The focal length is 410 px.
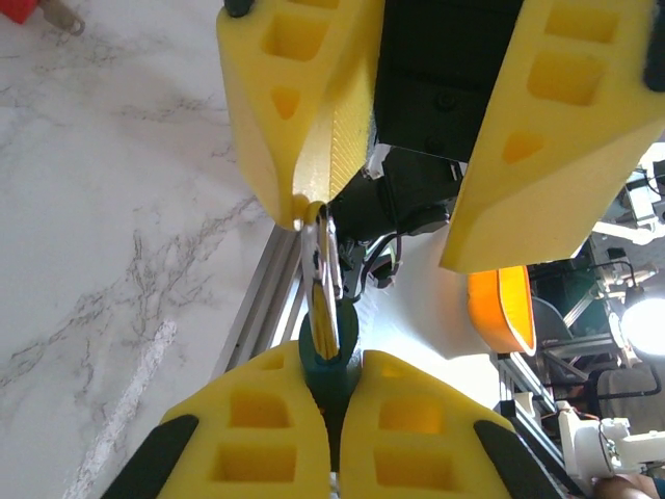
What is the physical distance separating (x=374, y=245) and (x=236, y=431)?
0.430 meters

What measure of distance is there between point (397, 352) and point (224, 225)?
0.274 meters

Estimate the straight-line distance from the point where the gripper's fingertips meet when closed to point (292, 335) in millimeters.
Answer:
273

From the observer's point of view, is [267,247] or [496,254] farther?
[267,247]

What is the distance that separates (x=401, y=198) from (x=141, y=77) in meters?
0.246

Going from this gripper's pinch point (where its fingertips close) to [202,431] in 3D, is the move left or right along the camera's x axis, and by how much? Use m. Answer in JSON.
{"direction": "left", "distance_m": 0.021}

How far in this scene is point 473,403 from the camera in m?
0.069

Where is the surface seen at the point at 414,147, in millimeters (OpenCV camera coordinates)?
(28, -34, 136)

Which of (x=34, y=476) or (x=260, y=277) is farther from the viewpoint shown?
(x=260, y=277)

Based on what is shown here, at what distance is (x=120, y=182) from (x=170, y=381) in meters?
0.138

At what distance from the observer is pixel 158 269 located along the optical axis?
0.281 m

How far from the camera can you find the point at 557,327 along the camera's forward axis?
49.89 inches

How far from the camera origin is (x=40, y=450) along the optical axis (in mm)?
201

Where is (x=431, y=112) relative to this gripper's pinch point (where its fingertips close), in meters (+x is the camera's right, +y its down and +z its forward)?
(0.030, -0.072, 0.031)

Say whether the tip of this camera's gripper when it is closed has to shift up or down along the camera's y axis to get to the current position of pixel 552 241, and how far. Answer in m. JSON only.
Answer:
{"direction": "up", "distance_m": 0.031}

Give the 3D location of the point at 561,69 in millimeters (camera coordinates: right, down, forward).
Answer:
(36, -28, 62)

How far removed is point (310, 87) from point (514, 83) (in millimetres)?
31

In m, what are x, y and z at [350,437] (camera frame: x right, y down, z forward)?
(0.003, 0.028, 0.060)

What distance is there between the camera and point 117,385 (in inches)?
9.39

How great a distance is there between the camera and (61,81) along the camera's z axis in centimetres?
26.5

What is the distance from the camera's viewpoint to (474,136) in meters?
0.127

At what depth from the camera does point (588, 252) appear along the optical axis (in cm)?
306.2

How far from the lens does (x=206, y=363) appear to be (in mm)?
288

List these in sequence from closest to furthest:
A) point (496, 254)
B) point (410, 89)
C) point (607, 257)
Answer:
point (496, 254), point (410, 89), point (607, 257)

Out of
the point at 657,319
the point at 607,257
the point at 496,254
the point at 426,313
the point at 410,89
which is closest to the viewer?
the point at 496,254
